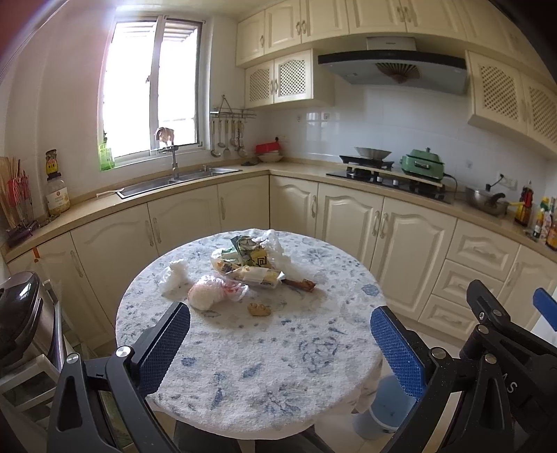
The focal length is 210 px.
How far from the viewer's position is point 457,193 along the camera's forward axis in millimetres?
1020

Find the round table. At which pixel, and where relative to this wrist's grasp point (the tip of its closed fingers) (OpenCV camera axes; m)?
(279, 366), offset (0.000, 0.137, 0.138)

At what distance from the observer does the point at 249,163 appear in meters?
1.71

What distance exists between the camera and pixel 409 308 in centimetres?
106.7

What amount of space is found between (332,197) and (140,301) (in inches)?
42.55

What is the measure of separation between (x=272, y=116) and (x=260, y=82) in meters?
0.44

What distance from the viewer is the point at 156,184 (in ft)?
3.67

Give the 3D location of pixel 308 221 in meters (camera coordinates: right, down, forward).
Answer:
(0.186, -0.143, 1.375)

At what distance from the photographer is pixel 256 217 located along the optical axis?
4.862 feet

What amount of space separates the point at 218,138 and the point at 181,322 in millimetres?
1859

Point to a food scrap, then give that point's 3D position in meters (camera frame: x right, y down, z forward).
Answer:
(258, 309), at (-0.036, 0.116, 0.367)

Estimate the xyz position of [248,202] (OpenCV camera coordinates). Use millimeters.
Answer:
(-203, -264, 1388)

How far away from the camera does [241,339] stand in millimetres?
314

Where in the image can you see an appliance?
(21,314)

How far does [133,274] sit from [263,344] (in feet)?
3.16

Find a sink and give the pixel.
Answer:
(181,179)

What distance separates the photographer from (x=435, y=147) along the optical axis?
1085 mm

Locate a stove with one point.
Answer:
(386, 174)

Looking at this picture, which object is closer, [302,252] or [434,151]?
[302,252]

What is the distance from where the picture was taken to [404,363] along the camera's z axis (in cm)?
7.0

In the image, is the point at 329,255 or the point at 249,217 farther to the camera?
the point at 249,217

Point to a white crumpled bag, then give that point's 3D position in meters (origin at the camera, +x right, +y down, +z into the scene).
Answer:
[176,274], at (-0.220, 0.065, 0.426)
